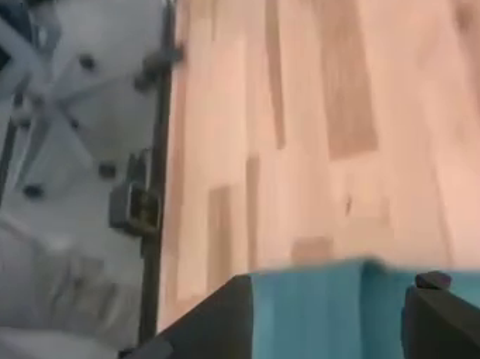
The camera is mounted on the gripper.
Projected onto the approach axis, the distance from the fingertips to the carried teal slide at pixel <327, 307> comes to 17.9 cm.
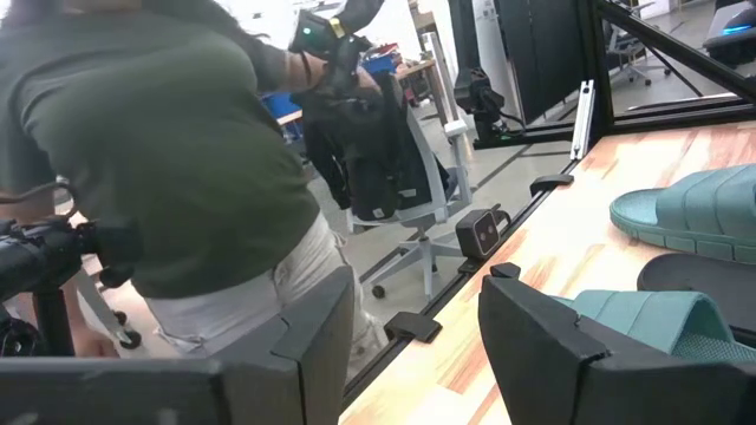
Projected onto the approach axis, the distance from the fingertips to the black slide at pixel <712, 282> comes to 18.0 cm.
